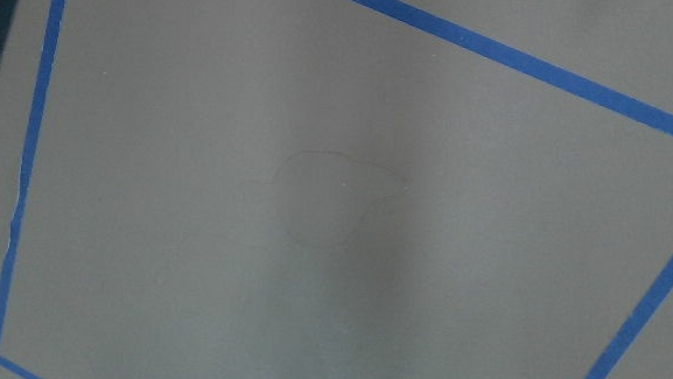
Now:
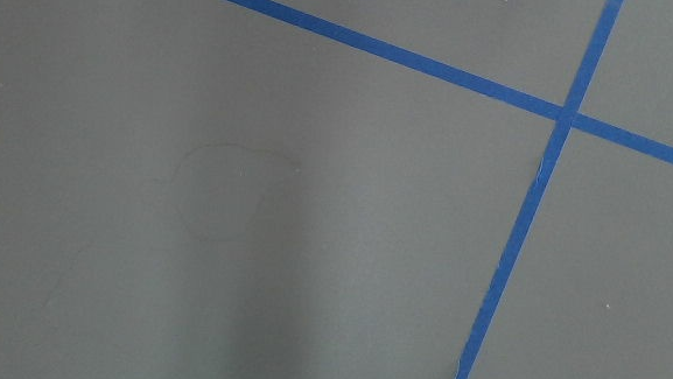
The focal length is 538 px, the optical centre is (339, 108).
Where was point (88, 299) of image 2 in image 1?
[192, 281]
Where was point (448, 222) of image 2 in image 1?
[576, 261]
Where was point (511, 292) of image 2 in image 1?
[643, 342]
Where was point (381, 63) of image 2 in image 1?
[515, 76]
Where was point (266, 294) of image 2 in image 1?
[365, 303]
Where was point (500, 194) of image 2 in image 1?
[647, 239]
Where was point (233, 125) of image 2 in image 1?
[337, 132]
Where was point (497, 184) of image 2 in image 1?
[644, 228]
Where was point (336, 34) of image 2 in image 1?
[461, 38]
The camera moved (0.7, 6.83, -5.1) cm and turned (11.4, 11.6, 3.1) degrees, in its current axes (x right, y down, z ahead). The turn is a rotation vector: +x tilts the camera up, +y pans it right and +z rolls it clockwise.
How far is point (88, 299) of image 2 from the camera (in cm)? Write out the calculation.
Same point in image 1: (192, 281)
Lens distortion: small
Corrected for the turn = (192, 281) rotated by (-11.4, -11.6, -3.1) degrees = (59, 444)
Shift in y = 444 - 299 = 145 px
Pixels from centre = 444 - 108 = 336 px
Depth = (focal length · move down - pixels from centre · move ahead) / shift = (538 · 6.83 - 336 · (-5.1)) / 145 = (3674.54 - (-1713.6)) / 145 = 5388.14 / 145 = 37.2 cm
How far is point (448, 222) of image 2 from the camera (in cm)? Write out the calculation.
Same point in image 1: (576, 261)
Lens distortion: small
Corrected for the turn = (576, 261) rotated by (-11.4, -11.6, -3.1) degrees = (478, 359)
Shift in y = 359 - 222 = 137 px
Pixels from centre = 359 - 108 = 251 px
Depth = (focal length · move down - pixels from centre · move ahead) / shift = (538 · 6.83 - 251 · (-5.1)) / 137 = (3674.54 - (-1280.1)) / 137 = 4954.64 / 137 = 36.2 cm
